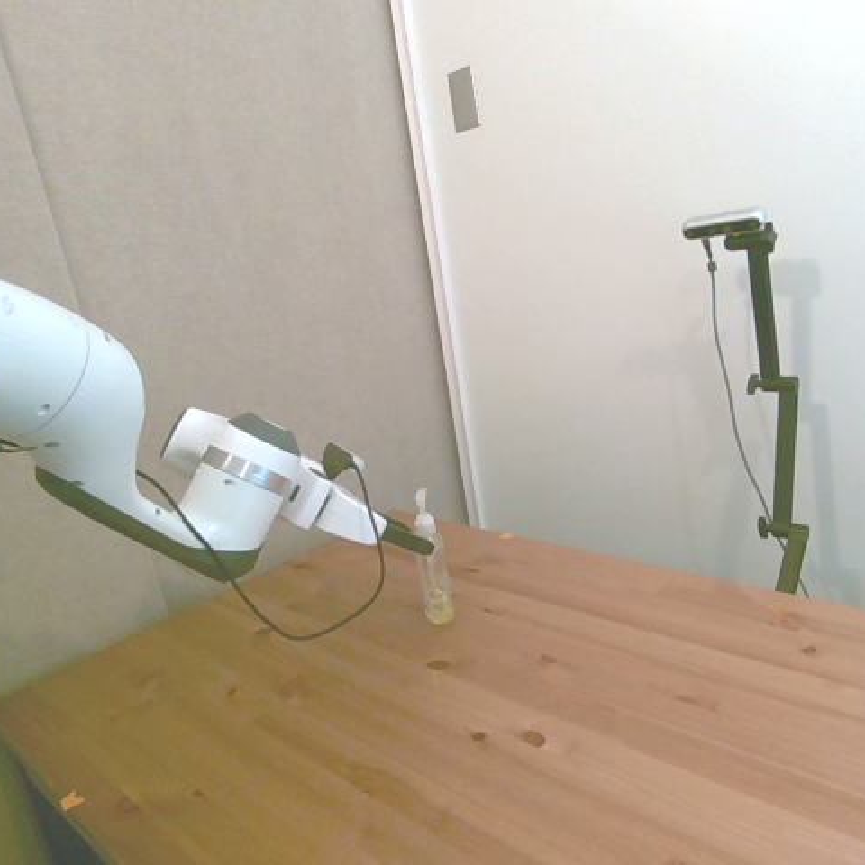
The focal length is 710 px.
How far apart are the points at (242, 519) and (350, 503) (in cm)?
13.5
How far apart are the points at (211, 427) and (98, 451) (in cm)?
20.1
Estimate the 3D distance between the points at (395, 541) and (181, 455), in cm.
27.9
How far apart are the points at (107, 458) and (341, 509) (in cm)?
29.1
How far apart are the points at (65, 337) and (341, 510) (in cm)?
37.0
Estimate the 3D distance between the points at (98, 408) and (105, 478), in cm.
7.2
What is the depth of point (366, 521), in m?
0.846
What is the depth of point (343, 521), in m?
0.836
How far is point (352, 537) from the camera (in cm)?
84.1
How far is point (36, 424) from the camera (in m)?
0.538
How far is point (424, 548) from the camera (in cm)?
94.9
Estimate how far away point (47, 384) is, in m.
0.521
